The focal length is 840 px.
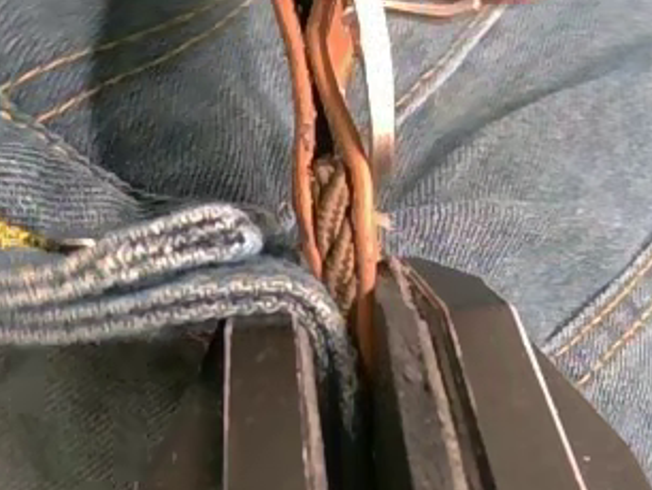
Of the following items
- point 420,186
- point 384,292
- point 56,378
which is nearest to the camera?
point 384,292

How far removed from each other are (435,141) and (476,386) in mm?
108

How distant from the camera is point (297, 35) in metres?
0.095

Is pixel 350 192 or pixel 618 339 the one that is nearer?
pixel 350 192

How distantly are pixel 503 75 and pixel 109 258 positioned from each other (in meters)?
0.127

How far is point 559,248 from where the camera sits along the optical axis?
173mm

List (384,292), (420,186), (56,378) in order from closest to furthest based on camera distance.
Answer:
(384,292), (56,378), (420,186)

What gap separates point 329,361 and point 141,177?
61 millimetres

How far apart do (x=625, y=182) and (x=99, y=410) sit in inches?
5.05

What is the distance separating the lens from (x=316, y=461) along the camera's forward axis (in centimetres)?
6.4

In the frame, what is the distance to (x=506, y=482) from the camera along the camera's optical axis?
0.061 metres

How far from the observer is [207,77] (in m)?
0.143

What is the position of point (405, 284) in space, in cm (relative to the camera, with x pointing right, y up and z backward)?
(0.8, -0.4, -8.5)

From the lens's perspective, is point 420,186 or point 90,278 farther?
point 420,186

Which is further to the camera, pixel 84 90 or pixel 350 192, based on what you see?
pixel 84 90

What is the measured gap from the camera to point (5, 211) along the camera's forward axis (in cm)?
9.8

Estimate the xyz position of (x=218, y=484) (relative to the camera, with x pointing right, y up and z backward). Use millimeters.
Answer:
(-8, -18, -62)

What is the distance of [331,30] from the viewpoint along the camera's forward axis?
0.315 feet

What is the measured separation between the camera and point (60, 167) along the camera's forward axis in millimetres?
109

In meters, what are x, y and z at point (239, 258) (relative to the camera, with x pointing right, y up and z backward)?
(-0.009, -0.001, -0.084)

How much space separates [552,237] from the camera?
0.174 m

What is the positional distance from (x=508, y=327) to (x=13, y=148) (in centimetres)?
6.8

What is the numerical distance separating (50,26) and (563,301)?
0.356 ft
